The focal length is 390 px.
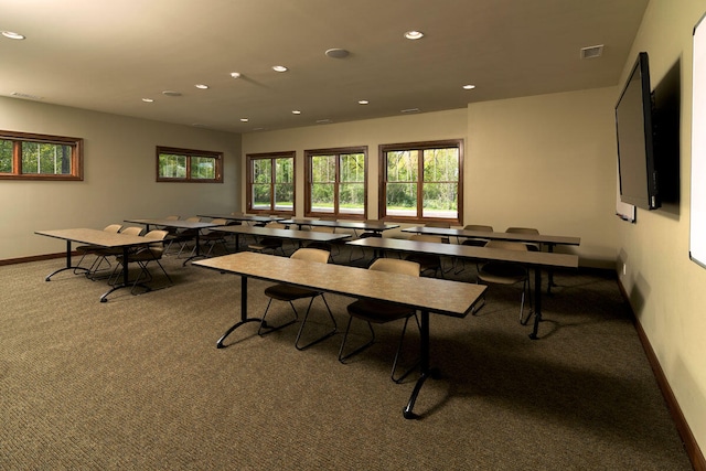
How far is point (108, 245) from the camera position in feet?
15.4

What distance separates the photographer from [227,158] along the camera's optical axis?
35.1 ft

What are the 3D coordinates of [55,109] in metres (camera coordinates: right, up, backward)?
(-5.64, 2.39, -7.32)

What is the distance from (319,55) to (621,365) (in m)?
4.36

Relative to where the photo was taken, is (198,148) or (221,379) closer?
(221,379)

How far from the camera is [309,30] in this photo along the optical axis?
3.90 m

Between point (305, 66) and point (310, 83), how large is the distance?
2.55 feet

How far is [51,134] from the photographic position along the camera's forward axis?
7277 millimetres

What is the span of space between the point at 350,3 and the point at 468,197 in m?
4.77

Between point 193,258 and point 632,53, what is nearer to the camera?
point 632,53

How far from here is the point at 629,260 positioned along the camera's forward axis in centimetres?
458

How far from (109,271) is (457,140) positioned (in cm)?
665

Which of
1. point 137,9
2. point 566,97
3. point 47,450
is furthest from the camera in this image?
point 566,97

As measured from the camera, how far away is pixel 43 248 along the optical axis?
738cm

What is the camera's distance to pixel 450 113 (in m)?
7.73

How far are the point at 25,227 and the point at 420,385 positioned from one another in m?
7.95

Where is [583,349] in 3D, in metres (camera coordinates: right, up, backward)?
(1.99, -0.98, -3.33)

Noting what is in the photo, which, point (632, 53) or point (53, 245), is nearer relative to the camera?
point (632, 53)

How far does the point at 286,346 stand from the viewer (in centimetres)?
334

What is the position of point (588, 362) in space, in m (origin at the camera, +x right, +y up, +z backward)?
(1.88, -1.01, -3.07)

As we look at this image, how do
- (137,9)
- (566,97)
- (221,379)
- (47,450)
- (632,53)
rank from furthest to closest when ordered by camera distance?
(566,97) → (632,53) → (137,9) → (221,379) → (47,450)

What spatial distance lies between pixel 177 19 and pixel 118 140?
570 cm

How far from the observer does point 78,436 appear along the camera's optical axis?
2.11 meters
